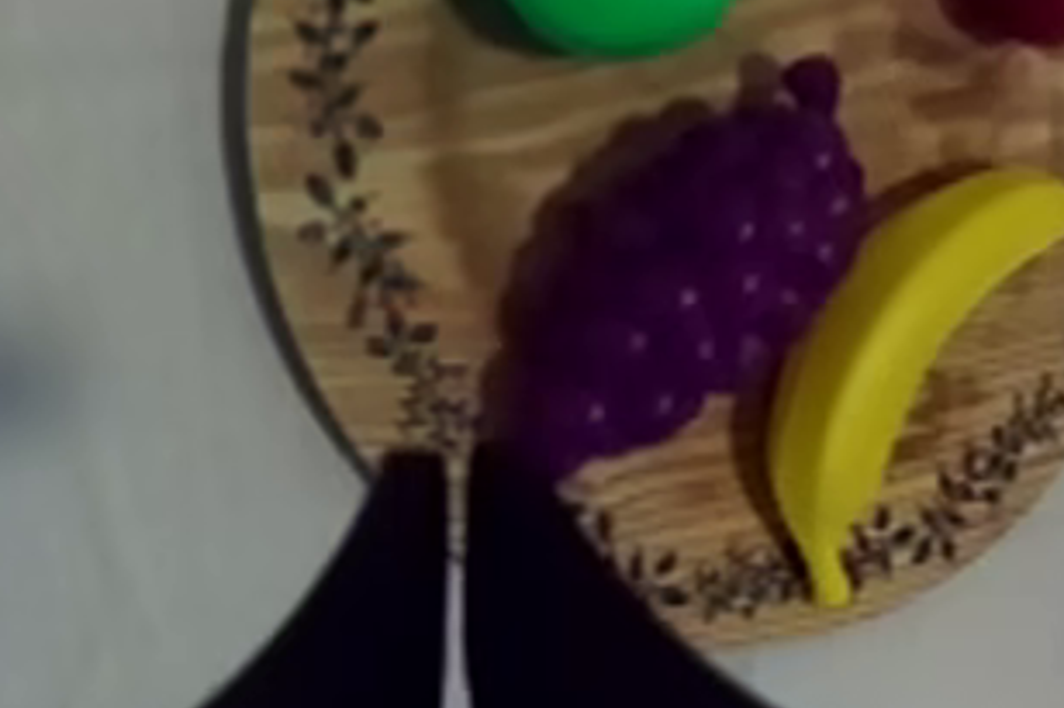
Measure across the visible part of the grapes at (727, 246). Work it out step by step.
True size ≈ 11.4 cm
Opposite edges: (502, 393), (858, 162)
Size in the image = sqrt((858 - 502)^2 + (393 - 162)^2) = 424 px
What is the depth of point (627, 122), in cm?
38.0
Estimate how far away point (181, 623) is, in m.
0.34
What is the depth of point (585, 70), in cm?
37.5
